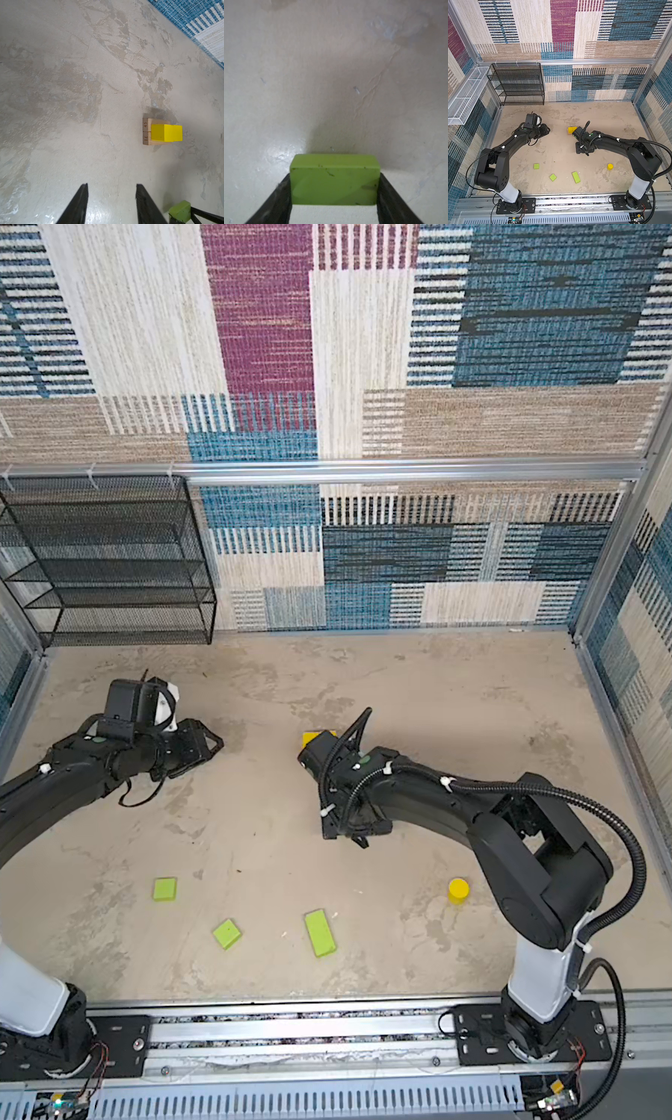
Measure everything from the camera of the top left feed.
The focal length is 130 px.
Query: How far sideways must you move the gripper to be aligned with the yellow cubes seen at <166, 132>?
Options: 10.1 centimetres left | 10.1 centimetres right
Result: 10.1 centimetres right
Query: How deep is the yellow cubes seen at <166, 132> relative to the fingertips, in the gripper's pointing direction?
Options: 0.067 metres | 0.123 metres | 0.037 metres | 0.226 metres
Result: 0.123 metres
